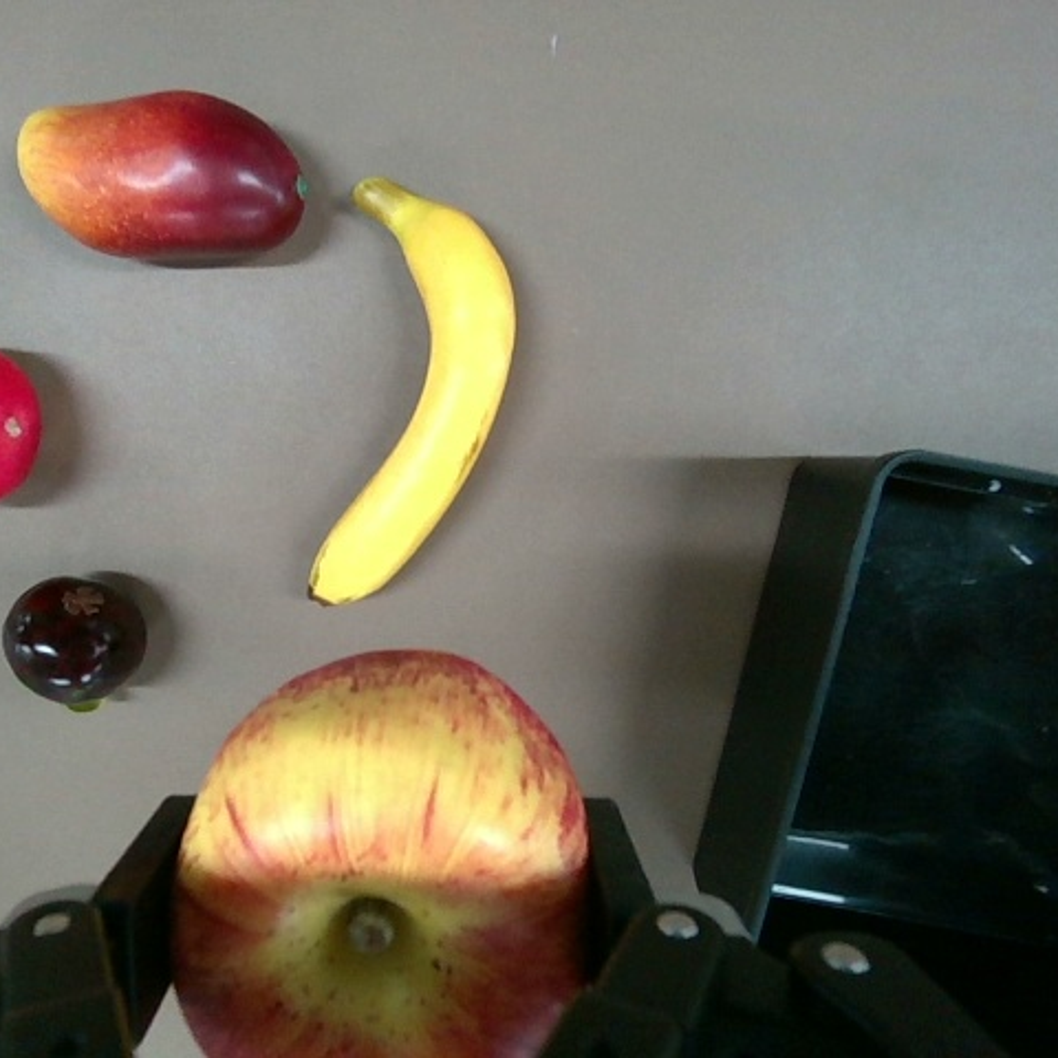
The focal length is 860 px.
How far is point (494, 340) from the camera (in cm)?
36.0
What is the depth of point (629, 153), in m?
0.379
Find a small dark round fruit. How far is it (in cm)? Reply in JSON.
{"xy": [73, 642], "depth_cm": 37.9}
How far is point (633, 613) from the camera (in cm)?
41.5
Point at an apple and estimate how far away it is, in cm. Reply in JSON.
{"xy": [380, 862], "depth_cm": 11.5}
